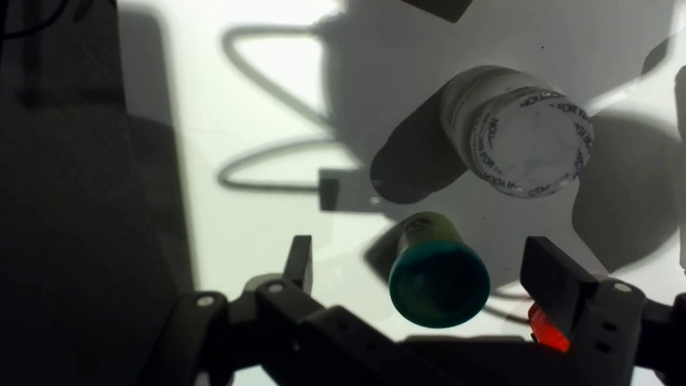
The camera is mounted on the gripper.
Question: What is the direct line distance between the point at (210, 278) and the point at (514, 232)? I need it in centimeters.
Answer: Somewhere around 20.6 centimetres.

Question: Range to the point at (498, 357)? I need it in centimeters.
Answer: I'd estimate 9.0 centimetres.

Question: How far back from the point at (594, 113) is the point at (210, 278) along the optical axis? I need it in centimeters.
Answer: Around 6.3 centimetres, I think.

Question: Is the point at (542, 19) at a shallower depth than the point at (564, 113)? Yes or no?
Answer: No

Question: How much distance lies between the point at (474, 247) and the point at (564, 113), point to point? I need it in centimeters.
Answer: I get 13.3 centimetres.

